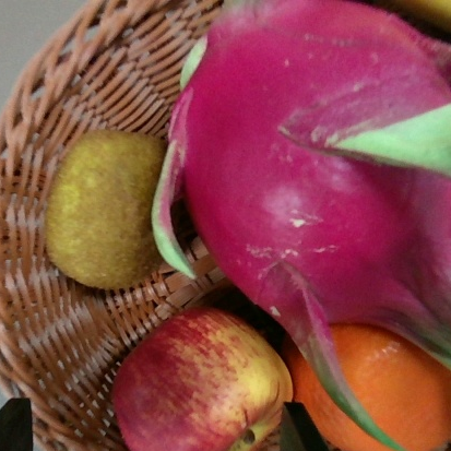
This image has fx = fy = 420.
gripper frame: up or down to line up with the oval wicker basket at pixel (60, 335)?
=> up
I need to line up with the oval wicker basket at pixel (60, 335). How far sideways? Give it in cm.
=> left: 5cm
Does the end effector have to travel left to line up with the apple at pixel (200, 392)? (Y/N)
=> N
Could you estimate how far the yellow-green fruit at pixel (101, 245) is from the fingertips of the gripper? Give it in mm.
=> 74mm
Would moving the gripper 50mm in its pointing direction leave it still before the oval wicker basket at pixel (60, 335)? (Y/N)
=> N
